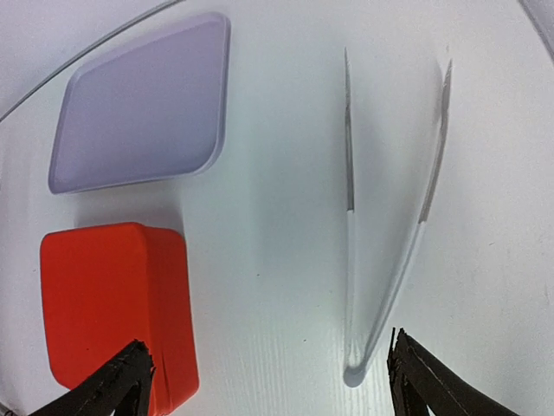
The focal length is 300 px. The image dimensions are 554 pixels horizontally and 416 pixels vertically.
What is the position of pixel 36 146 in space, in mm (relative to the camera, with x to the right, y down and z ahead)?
(-424, -113, 416)

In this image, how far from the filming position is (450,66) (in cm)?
24.1

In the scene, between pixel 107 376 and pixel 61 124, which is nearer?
pixel 107 376

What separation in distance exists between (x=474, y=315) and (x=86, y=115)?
0.538 meters

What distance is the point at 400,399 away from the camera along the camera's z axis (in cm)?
8.0

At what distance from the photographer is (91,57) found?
0.404m

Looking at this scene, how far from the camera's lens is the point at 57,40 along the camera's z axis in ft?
1.289

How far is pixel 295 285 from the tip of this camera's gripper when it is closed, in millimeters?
164

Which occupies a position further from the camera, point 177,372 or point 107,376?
point 177,372

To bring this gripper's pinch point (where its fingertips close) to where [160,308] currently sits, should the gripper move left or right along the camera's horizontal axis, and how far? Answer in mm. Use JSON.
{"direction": "left", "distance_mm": 94}

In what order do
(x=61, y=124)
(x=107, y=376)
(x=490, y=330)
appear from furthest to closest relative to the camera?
(x=61, y=124) → (x=490, y=330) → (x=107, y=376)

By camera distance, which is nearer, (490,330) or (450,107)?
(490,330)

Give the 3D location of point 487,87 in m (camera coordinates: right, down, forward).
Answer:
(0.218, -0.122, 0.227)

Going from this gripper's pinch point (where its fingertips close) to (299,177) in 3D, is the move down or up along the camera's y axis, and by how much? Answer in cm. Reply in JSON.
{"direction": "up", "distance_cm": 8.0}

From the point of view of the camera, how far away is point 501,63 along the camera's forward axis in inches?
8.81

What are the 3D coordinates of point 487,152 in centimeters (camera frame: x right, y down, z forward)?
(20.0, -5.2, 22.1)

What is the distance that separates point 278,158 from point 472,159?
7.19 inches

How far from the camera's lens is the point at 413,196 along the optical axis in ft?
0.778

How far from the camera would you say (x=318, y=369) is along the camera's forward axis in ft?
0.778

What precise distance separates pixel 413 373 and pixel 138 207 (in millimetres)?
316

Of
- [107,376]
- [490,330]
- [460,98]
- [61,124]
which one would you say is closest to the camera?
[107,376]

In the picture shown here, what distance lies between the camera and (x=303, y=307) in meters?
0.250

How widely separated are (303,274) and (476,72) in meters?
0.268

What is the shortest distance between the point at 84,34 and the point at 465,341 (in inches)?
27.43

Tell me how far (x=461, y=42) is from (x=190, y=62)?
1.039 ft

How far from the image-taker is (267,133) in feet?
0.933

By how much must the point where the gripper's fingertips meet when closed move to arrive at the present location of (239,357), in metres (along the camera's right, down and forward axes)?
(-0.029, 0.090, 0.166)
